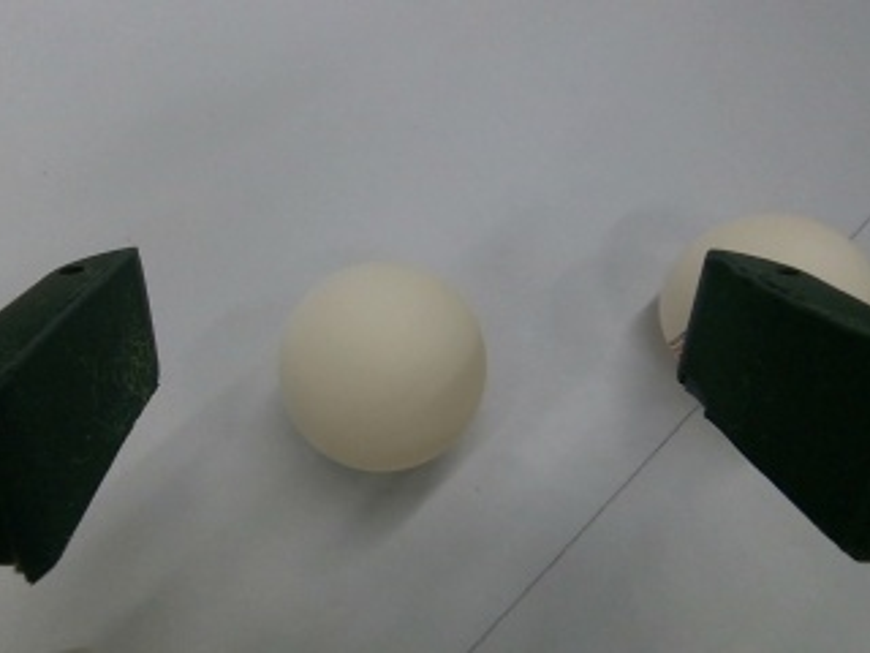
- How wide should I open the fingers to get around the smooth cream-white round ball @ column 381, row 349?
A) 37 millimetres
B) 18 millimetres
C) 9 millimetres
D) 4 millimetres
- A
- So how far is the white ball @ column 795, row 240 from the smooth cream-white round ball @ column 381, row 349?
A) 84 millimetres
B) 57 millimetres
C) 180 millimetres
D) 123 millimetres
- A
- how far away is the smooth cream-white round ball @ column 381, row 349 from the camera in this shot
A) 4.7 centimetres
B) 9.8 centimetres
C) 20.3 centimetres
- B
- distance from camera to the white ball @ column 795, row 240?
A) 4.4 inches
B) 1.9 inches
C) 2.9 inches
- A
